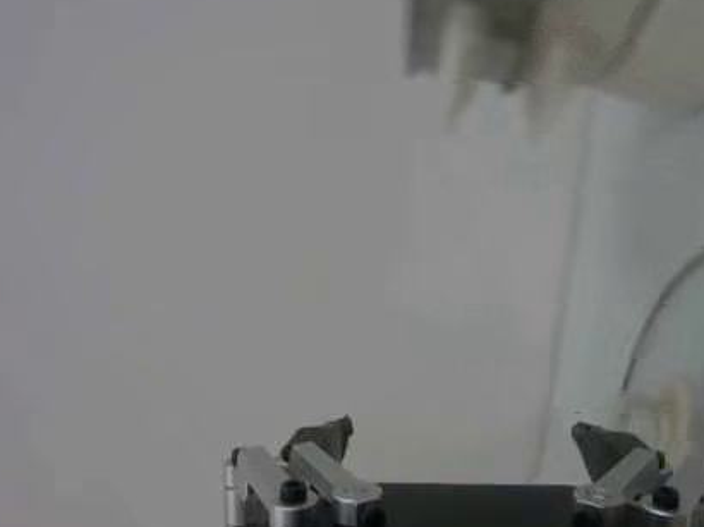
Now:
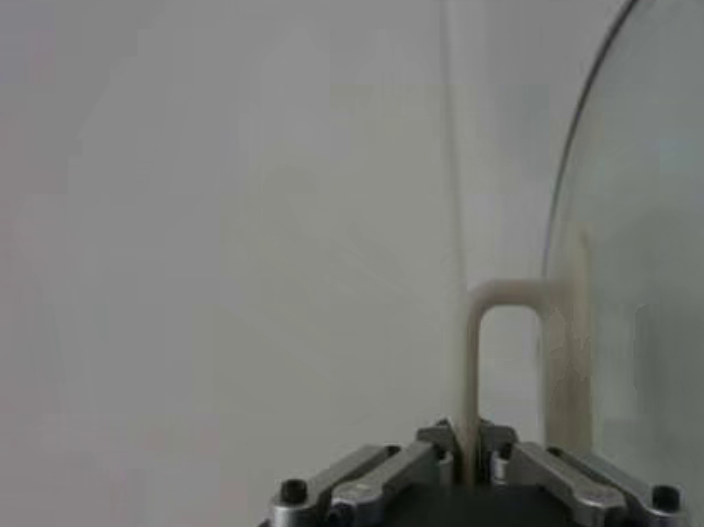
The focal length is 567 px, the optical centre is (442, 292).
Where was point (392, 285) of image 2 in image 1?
[501, 331]
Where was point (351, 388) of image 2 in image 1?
[453, 405]
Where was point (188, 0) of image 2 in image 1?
[390, 86]
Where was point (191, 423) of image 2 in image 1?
[330, 405]
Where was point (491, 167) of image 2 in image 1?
[603, 265]
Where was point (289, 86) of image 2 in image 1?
[452, 163]
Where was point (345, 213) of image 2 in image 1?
[476, 268]
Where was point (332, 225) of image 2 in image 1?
[464, 276]
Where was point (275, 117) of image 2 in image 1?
[437, 185]
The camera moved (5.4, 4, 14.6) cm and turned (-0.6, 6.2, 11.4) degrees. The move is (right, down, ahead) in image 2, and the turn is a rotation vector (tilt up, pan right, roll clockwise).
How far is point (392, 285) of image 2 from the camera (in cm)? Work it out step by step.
Match in image 1: (501, 331)
Lens distortion: small
Corrected for the turn = (501, 331) rotated by (0.6, -6.2, -11.4) degrees = (446, 319)
Parallax in x = 446 - 392 = 54 px
Pixels from centre = 446 - 442 = 4 px
Depth = (focal length * move right - pixels from centre * move ahead) / parallax = (567 * 5.4 - 4 * 14.6) / 54 = (3061.8 - 58.4) / 54 = 3003.4 / 54 = 55.6 cm
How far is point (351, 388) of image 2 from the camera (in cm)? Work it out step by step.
Match in image 1: (453, 405)
Lens distortion: small
Corrected for the turn = (453, 405) rotated by (0.6, -6.2, -11.4) degrees = (414, 401)
Parallax in x = 414 - 351 = 63 px
Pixels from centre = 414 - 442 = -28 px
Depth = (focal length * move right - pixels from centre * move ahead) / parallax = (567 * 5.4 - (-28) * 14.6) / 63 = (3061.8 - (-408.8)) / 63 = 3470.6 / 63 = 55.1 cm
